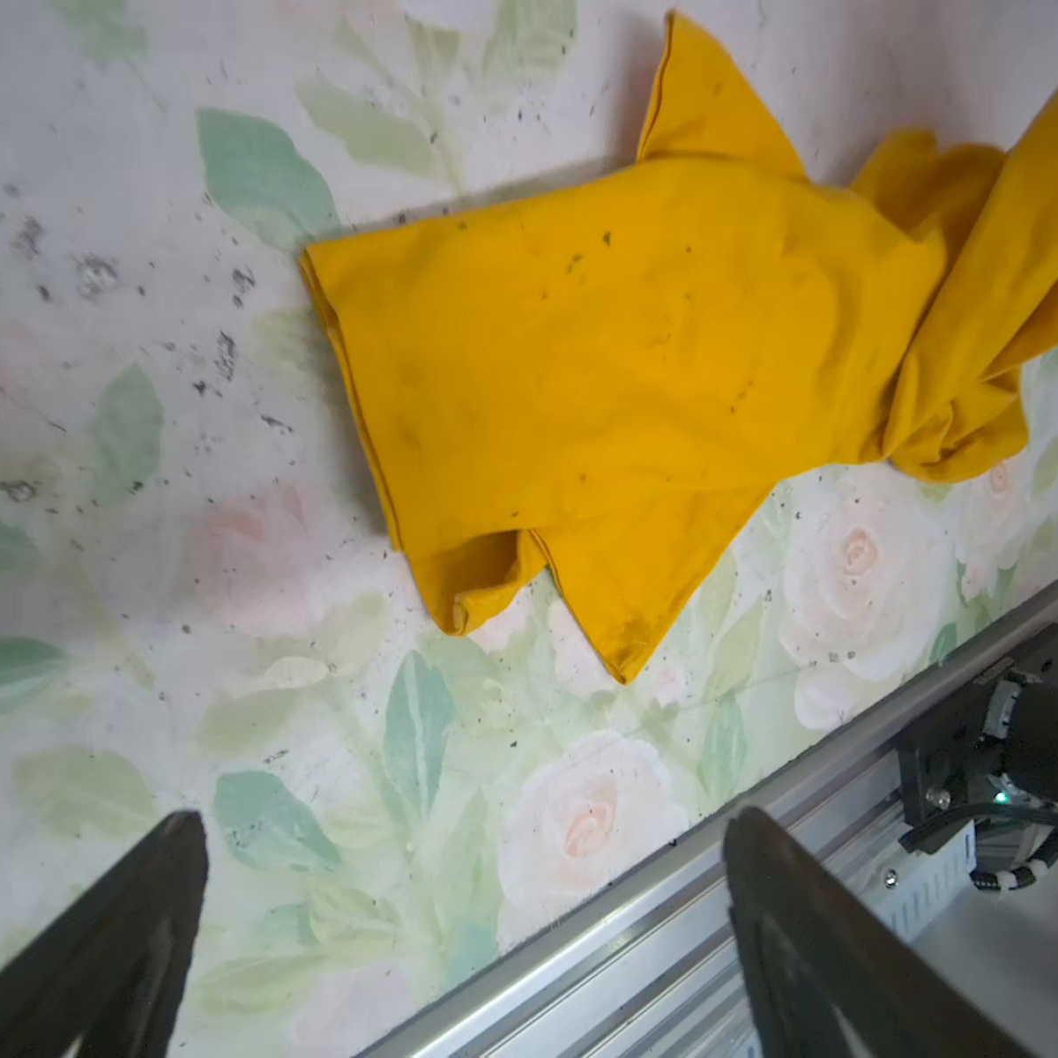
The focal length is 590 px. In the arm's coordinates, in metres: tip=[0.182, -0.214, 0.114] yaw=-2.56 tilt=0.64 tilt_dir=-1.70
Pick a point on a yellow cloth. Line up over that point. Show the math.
Yellow cloth: pixel (651, 339)
Where the gripper would land: (318, 681)
Error right in the image ≈ 0.119 m
Error up in the image ≈ 0.111 m
Image right, in the arm's axes = (cos(yaw), sin(yaw)) = (cos(-2.56), sin(-2.56)) = (-0.836, -0.549)
Image up, in the arm's axes = (-sin(yaw), cos(yaw)) = (0.549, -0.836)
Move = error right * image right + error up * image up = 0.119 * (-0.836, -0.549) + 0.111 * (0.549, -0.836) = (-0.039, -0.158) m
Goal = tip + move = (0.182, -0.214) + (-0.039, -0.158) = (0.143, -0.372) m
Distance to move = sqrt((-0.039)^2 + (-0.158)^2) = 0.163 m
Lined up already (within 0.02 m)? 0.163 >= 0.02, so no
